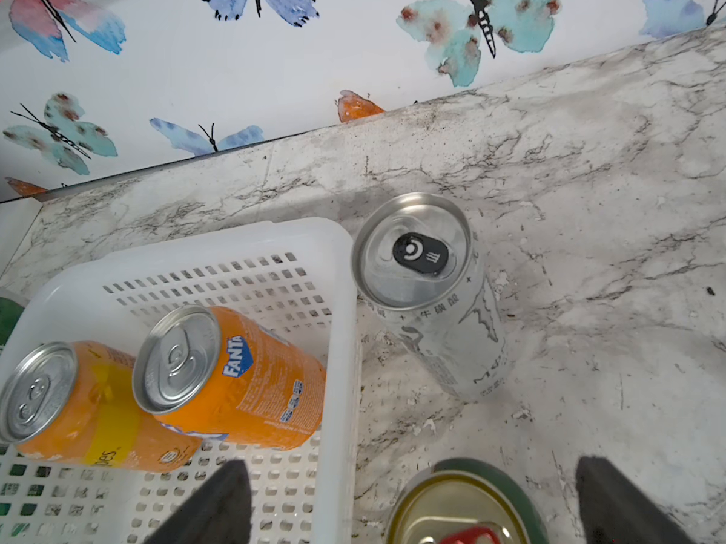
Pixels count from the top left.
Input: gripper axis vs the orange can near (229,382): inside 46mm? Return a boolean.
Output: false
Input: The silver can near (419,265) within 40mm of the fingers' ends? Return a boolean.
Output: false
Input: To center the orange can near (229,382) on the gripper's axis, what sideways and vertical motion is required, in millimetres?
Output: 91mm to the left, then 60mm down
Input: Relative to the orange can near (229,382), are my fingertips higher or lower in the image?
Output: lower
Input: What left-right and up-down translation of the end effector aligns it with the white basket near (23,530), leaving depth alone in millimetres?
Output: 244mm to the left, then 175mm down
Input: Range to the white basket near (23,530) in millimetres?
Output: 259mm
